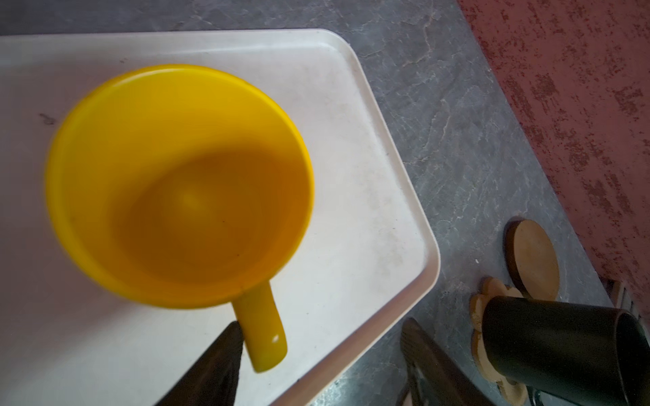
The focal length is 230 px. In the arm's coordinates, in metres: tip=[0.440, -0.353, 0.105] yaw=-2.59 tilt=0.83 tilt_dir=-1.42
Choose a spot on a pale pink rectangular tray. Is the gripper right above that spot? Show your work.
Pale pink rectangular tray: at (387, 210)
Where the gripper would land: (272, 306)
Gap right in the picture ≈ 0.114 m
Gap up in the picture ≈ 0.080 m
Picture right, in the arm's axes = (cos(yaw), sin(yaw)) = (cos(-2.59), sin(-2.59)) = (-0.852, -0.524)
Picture up, in the arm's axes = (-sin(yaw), cos(yaw)) = (0.524, -0.852)
Move = gap right × picture right + gap up × picture up = 0.114 × (-0.852, -0.524) + 0.080 × (0.524, -0.852) = (-0.055, -0.128) m
Target = tip + move = (0.440, -0.353) + (-0.055, -0.128) = (0.385, -0.481) m
Distance to move = √((-0.055)² + (-0.128)²) = 0.139 m
Lined up (within 0.02 m)? 0.139 ≥ 0.02, so no
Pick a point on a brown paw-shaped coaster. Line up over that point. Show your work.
Brown paw-shaped coaster: at (493, 292)
Where the gripper would land: (272, 306)
Gap right in the picture ≈ 0.266 m
Gap up in the picture ≈ 0.001 m
Picture right, in the arm's axes = (cos(yaw), sin(yaw)) = (cos(-2.59), sin(-2.59)) = (-0.852, -0.524)
Picture up, in the arm's axes = (-sin(yaw), cos(yaw)) = (0.524, -0.852)
Move = gap right × picture right + gap up × picture up = 0.266 × (-0.852, -0.524) + 0.001 × (0.524, -0.852) = (-0.226, -0.140) m
Target = tip + move = (0.440, -0.353) + (-0.226, -0.140) = (0.214, -0.493) m
Distance to move = √((-0.226)² + (-0.140)²) = 0.266 m
Already lined up (within 0.02 m)? 0.266 ≥ 0.02, so no
